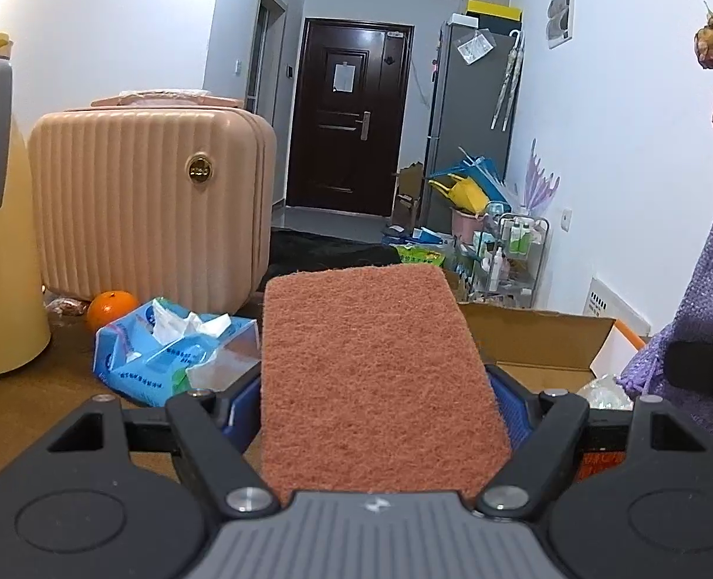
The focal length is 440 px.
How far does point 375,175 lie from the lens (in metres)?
4.657

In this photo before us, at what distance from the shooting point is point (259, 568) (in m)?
0.046

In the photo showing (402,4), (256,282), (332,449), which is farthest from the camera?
(402,4)

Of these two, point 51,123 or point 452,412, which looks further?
point 51,123

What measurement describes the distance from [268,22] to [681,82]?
142.52 inches

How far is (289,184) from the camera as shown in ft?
15.803

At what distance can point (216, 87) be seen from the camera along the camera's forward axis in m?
2.576

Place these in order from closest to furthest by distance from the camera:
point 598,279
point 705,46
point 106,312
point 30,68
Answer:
point 705,46
point 106,312
point 598,279
point 30,68

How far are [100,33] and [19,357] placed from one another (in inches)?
117.67

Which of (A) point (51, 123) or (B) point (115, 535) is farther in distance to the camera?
(A) point (51, 123)

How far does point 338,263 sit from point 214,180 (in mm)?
863

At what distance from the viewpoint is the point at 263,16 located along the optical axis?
128.17 inches

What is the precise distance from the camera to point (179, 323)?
1.142ft

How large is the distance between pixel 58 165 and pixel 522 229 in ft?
5.872

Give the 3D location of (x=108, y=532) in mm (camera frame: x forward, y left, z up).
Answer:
(48, 35, -35)

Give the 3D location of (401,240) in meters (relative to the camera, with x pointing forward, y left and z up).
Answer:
(3.092, -0.319, 0.344)

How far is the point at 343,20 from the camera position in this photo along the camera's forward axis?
4024 millimetres

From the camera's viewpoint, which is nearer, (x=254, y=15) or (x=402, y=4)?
(x=254, y=15)

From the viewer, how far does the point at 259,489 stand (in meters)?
0.065

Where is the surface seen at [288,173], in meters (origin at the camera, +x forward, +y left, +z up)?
(4.767, 0.771, 1.292)

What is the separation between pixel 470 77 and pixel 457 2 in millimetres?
1894

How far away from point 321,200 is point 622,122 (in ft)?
12.626

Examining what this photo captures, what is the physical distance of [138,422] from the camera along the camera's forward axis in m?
0.094
